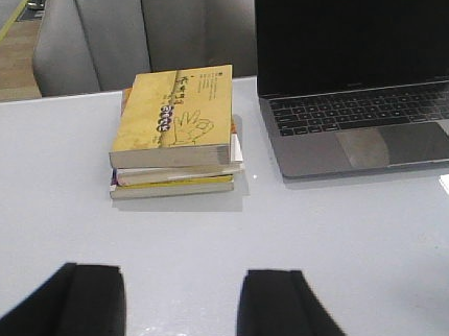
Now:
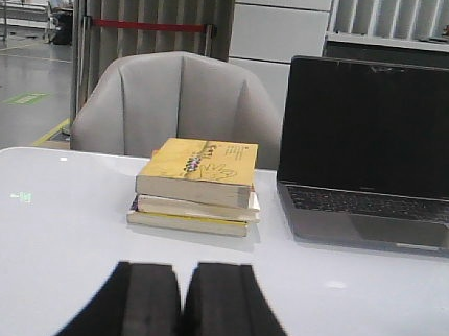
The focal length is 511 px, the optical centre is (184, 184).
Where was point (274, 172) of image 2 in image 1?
[253, 79]
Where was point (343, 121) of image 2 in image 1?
[321, 18]
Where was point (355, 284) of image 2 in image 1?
[348, 232]
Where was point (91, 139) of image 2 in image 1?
[57, 71]
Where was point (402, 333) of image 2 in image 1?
[396, 291]
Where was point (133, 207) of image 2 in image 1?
[113, 180]
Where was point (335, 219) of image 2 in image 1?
[323, 142]
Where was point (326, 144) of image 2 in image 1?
[306, 47]
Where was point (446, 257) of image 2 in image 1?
[440, 168]
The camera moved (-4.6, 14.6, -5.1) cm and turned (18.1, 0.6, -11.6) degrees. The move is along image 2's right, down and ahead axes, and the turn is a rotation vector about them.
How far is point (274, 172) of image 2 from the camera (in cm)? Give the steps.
In image 1: (253, 79)
Lens distortion: small
Without the rotation = (253, 79) rotated by (-18.1, -0.6, 11.6) degrees = (250, 256)
Disparity in y = 256 - 172 = 84 px
Pixels from centre = 256 - 184 = 72 px
Depth = (focal length × move down - pixels from centre × move ahead) / disparity = (511 × 14.6 - 72 × (-5.1)) / 84 = (7460.6 - (-367.2)) / 84 = 7827.8 / 84 = 93.2 cm
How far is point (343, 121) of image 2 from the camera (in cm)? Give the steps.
In image 1: (321, 18)
Lens distortion: small
Without the rotation = (321, 18) rotated by (-18.1, -0.6, 11.6) degrees = (323, 213)
Disparity in y = 213 - 121 = 92 px
Pixels from centre = 213 - 184 = 29 px
Depth = (focal length × move down - pixels from centre × move ahead) / disparity = (511 × 14.6 - 29 × (-5.1)) / 92 = (7460.6 - (-147.9)) / 92 = 7608.5 / 92 = 82.7 cm
